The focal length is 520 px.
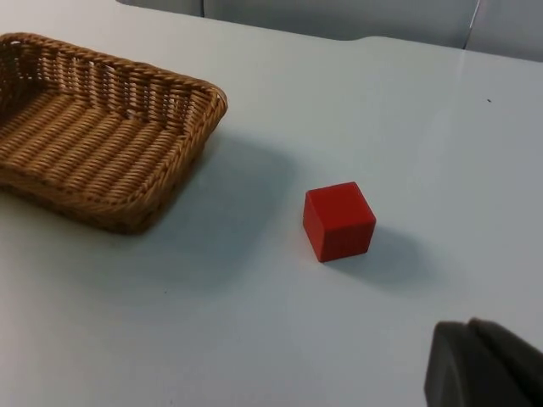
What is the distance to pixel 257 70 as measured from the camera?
69.0 centimetres

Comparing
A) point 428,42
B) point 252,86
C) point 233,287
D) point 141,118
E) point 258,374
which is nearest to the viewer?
point 258,374

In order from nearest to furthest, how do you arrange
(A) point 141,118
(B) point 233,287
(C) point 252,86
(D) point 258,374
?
1. (D) point 258,374
2. (B) point 233,287
3. (A) point 141,118
4. (C) point 252,86

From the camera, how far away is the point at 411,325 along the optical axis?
44.3 cm

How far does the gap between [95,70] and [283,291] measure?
0.333m

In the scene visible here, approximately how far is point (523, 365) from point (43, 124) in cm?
59.0

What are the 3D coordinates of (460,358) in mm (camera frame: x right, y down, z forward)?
(36, 27, 100)

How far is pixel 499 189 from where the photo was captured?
0.553 m

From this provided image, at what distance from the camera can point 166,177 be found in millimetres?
477

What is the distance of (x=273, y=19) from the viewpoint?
0.808m

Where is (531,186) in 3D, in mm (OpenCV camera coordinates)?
(279, -35, 558)

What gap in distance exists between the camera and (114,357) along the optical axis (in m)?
0.417

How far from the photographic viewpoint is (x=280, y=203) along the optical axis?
0.533 metres

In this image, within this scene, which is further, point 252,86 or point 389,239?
point 252,86

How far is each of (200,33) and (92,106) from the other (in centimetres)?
22.1

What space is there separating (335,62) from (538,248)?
35.9 cm

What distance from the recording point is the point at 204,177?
555 millimetres

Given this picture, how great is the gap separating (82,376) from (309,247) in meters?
0.225

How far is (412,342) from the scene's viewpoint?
0.432 m

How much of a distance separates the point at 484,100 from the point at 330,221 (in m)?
0.337

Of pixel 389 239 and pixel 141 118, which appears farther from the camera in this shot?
pixel 141 118

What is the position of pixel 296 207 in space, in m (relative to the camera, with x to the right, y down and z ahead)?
(0.027, -0.011, 0.530)

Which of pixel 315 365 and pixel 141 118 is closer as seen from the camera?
pixel 315 365
